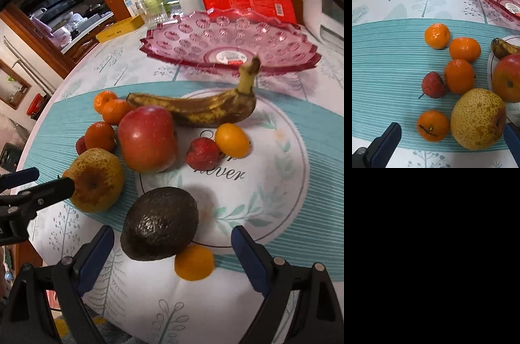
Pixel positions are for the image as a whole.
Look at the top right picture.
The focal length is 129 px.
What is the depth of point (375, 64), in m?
0.191
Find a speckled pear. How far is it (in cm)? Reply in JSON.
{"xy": [478, 119], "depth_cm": 12.0}
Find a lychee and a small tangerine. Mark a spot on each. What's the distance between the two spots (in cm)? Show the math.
Lychee: at (433, 84), depth ≈ 15.8 cm
Small tangerine: at (433, 125), depth ≈ 14.0 cm
Offset in the image plane ≈ 4.6 cm
Depth offset = 15.8 - 14.0 = 1.8 cm
Total distance = sqrt(offset in the image plane^2 + depth offset^2) = sqrt(4.6^2 + 1.8^2) = 4.9 cm
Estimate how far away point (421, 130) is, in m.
0.140
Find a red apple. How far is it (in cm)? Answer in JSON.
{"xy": [516, 78], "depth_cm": 14.1}
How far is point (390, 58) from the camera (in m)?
0.195
